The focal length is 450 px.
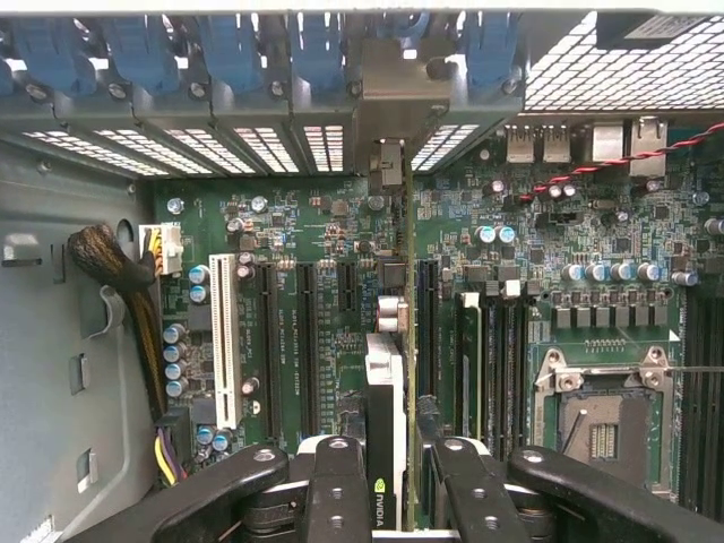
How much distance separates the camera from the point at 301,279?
0.224m

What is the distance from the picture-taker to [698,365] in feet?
0.773

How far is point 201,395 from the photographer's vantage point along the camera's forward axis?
9.00 inches

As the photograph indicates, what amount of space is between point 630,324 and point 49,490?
0.267 m

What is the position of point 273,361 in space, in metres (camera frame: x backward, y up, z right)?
(-0.229, -0.043, -0.045)

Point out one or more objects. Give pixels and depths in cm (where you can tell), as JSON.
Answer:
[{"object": "green motherboard", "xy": [283, 225], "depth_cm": 22.5}, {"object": "empty processor socket", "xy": [605, 417], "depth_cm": 23.6}, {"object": "gpu", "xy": [388, 399]}]

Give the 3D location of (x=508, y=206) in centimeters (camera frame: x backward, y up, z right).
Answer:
(-22.8, 3.6, 7.6)

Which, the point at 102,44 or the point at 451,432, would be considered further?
the point at 451,432

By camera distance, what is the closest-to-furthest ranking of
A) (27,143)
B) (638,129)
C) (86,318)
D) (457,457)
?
(457,457) → (27,143) → (86,318) → (638,129)

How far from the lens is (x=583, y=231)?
0.755ft

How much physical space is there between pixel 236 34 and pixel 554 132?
16.6 cm

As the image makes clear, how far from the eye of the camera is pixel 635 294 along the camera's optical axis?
23.3 centimetres

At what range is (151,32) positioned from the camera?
9.8cm

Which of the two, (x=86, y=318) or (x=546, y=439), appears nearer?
(x=86, y=318)

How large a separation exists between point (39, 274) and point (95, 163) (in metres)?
0.048

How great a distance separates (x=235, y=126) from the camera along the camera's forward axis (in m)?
0.126

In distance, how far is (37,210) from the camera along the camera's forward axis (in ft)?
0.484

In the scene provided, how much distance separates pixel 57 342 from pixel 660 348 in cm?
28.0
